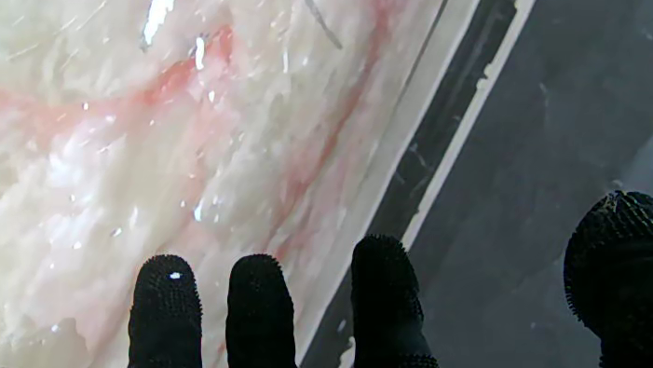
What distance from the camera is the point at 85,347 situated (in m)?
0.27

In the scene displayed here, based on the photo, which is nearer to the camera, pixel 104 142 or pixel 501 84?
pixel 104 142

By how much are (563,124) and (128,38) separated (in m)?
0.46

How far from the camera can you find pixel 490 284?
0.53m

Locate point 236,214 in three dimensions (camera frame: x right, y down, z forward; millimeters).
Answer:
(-66, 23, 366)

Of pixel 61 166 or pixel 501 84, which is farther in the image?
pixel 501 84

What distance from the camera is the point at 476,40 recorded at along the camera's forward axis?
0.60 meters

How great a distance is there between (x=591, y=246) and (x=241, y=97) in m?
0.26

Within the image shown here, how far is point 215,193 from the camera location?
328mm

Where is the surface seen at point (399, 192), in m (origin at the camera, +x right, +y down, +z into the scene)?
(0.083, 0.011, 0.597)

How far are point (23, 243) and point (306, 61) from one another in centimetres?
23.1

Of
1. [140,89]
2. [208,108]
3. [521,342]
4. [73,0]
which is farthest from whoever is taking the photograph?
[521,342]

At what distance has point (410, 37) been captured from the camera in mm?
572

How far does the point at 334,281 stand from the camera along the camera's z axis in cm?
60.7

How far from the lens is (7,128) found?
0.596ft

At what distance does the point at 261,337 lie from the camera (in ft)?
0.40

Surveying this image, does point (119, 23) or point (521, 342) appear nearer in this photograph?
point (119, 23)

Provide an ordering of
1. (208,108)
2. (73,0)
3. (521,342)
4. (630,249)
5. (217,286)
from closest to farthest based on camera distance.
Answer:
(630,249), (73,0), (208,108), (217,286), (521,342)

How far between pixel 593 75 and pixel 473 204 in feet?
0.57

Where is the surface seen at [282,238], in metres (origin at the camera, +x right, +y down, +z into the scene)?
(-0.041, 0.051, 0.462)

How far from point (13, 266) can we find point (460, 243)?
448 mm

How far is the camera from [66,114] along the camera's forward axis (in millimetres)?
203

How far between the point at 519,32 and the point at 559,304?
0.29m
